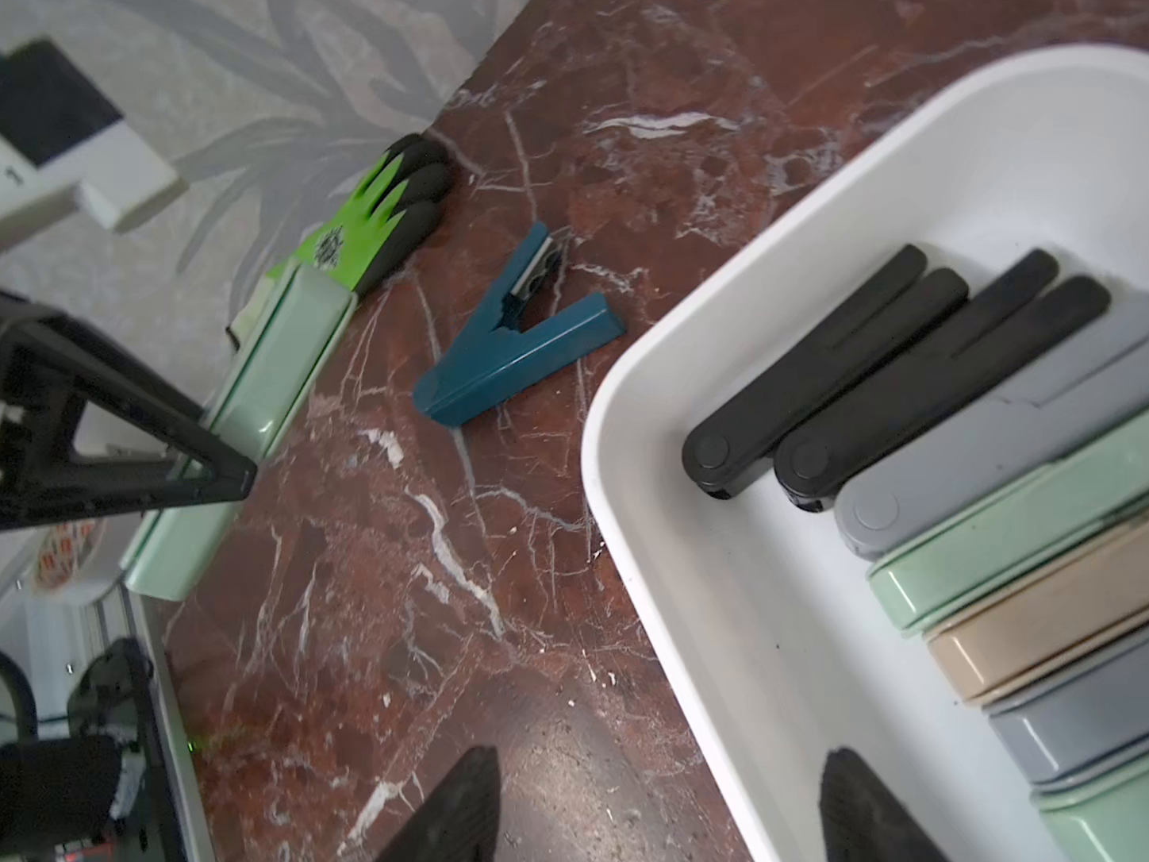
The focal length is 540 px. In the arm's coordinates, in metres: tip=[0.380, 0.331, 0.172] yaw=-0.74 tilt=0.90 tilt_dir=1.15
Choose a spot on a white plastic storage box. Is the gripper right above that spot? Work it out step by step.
White plastic storage box: at (1087, 152)
Where the gripper would land: (777, 729)
Gap right in the image ≈ 0.138 m
Gap up in the image ≈ 0.193 m
Image right, in the arm's axes = (cos(yaw), sin(yaw)) = (cos(-0.74), sin(-0.74)) = (0.738, -0.674)
Image up, in the arm's axes = (-sin(yaw), cos(yaw)) = (0.674, 0.738)
Move = gap right × image right + gap up × image up = 0.138 × (0.738, -0.674) + 0.193 × (0.674, 0.738) = (0.232, 0.049) m
New position = tip + move = (0.380, 0.331) + (0.232, 0.049) = (0.612, 0.380) m
Length of the move = √(0.232² + 0.049²) = 0.237 m
Lined up (within 0.02 m)? 0.237 ≥ 0.02, so no
